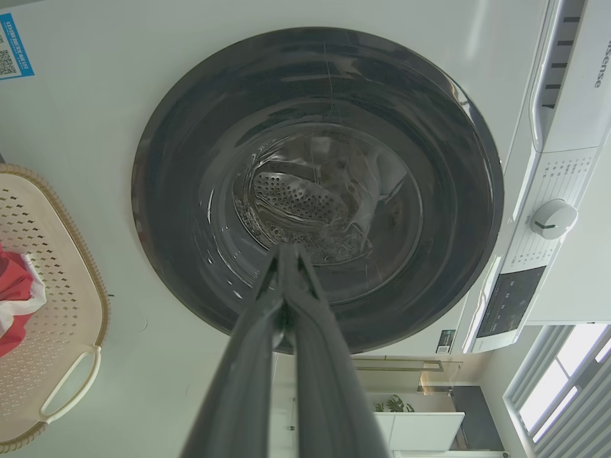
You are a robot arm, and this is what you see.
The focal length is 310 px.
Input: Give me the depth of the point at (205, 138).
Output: ~38.1cm
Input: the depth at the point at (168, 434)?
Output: ~96.0cm
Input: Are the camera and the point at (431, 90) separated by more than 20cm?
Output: yes
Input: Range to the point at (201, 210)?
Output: ~43.8cm
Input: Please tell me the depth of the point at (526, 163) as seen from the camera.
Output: ~40.5cm
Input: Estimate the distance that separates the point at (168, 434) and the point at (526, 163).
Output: ~120.4cm
